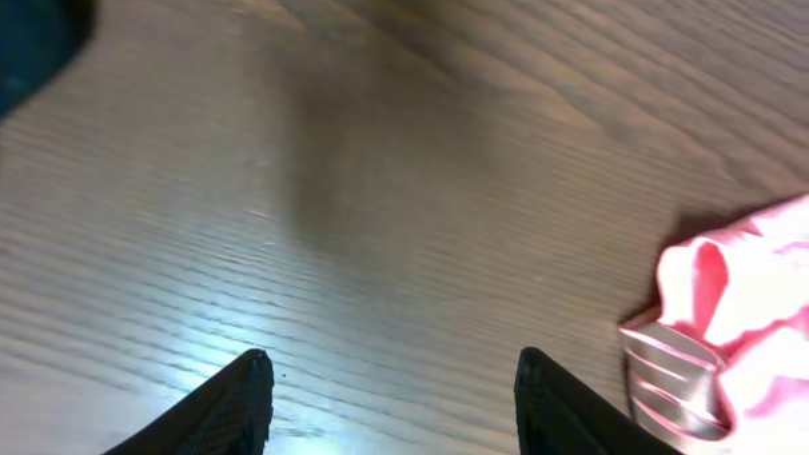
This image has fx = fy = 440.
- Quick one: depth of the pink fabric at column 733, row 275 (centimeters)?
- Maybe 23cm.
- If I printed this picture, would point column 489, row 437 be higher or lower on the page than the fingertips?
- Point column 489, row 437 is lower in the picture.
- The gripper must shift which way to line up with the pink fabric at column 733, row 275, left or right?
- Should be right.
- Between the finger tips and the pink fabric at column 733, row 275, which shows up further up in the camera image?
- In the camera image, the pink fabric at column 733, row 275 appears further up.
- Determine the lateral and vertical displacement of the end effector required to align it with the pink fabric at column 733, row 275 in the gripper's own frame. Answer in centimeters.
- Shift 19cm to the right and 6cm down.
